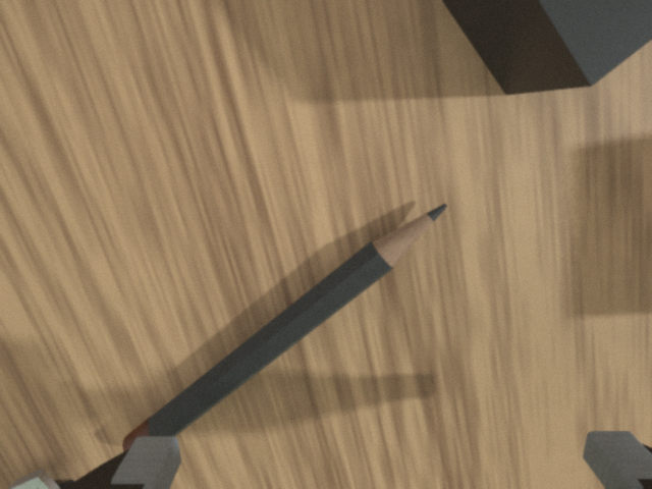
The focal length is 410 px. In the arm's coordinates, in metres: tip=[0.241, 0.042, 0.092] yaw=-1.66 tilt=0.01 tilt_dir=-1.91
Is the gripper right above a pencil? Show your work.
Pencil: pixel (284, 330)
Spot straight below the gripper: (369, 380)
Error right in the image: about -0.023 m
Error up in the image: about 0.023 m
Image right, in the arm's axes = (cos(yaw), sin(yaw)) = (cos(-1.66), sin(-1.66)) = (-0.089, -0.996)
Image up, in the arm's axes = (-sin(yaw), cos(yaw)) = (0.996, -0.089)
Move = error right * image right + error up * image up = -0.023 * (-0.089, -0.996) + 0.023 * (0.996, -0.089) = (0.025, 0.021) m
Goal = tip + move = (0.241, 0.042) + (0.025, 0.021) = (0.266, 0.063) m
Length of the move = sqrt(0.025^2 + 0.021^2) = 0.033 m
Lined up (within 0.02 m)? 0.033 >= 0.02, so no
